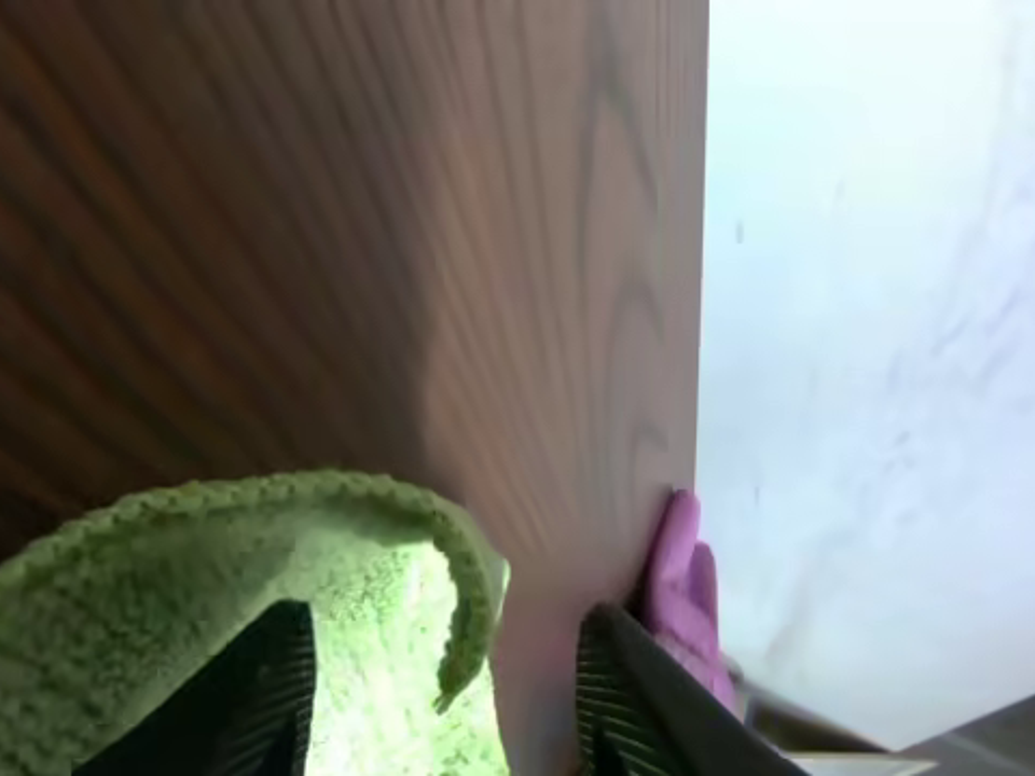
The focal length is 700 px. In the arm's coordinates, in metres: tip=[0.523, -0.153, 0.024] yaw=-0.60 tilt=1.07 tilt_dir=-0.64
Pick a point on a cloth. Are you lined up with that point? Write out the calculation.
Cloth: at (76, 636)
Going straight down, the gripper lands at: (269, 564)
Error right in the image ≈ -0.029 m
Error up in the image ≈ 0.010 m (as if seen from straight overhead; perspective puts the point's pixel below the landing spot)
Image right, in the arm's axes = (cos(yaw), sin(yaw)) = (cos(-0.60), sin(-0.60)) = (0.825, -0.565)
Image up, in the arm's axes = (-sin(yaw), cos(yaw)) = (0.565, 0.825)
Move = error right · image right + error up · image up = -0.029 · (0.825, -0.565) + 0.010 · (0.565, 0.825) = (-0.018, 0.025) m
Target = tip + move = (0.523, -0.153) + (-0.018, 0.025) = (0.505, -0.128) m
Distance to move = √((-0.018)² + 0.025²) = 0.031 m
Lined up (within 0.02 m)? 0.031 ≥ 0.02, so no
